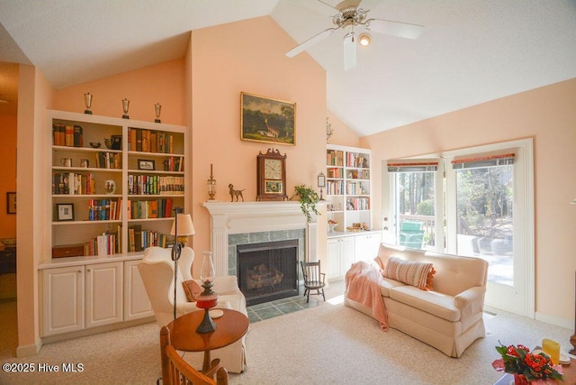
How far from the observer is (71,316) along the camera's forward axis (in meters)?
2.97

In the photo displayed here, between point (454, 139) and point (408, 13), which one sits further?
point (454, 139)

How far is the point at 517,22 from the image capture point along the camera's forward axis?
9.30 feet

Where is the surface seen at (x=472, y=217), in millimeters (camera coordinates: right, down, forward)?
(2910, 397, 4180)

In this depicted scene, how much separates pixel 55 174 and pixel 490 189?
5.86 metres

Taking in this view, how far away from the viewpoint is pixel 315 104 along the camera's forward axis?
4.62 metres

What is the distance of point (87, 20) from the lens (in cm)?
242

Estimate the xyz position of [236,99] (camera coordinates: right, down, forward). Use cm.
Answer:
(-77, -137, 393)

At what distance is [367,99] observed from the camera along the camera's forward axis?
4852 mm

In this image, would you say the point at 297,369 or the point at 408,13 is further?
the point at 408,13

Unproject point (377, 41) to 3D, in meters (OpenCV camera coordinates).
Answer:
(1.24, -2.08, 3.68)

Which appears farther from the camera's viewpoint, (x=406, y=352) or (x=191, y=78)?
(x=191, y=78)

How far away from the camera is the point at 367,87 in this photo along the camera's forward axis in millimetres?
4559

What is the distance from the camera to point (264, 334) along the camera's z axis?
310cm

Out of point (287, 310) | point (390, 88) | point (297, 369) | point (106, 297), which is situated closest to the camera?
point (297, 369)

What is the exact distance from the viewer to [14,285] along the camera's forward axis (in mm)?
4008

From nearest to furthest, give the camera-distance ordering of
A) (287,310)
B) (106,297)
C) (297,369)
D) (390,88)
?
(297,369) < (106,297) < (287,310) < (390,88)

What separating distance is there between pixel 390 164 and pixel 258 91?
2.81m

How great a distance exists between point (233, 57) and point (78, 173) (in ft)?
8.60

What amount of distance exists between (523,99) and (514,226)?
5.70 feet

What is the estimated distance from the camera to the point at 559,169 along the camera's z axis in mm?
3303

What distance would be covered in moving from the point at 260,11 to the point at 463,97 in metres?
3.30

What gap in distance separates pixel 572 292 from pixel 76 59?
633 cm
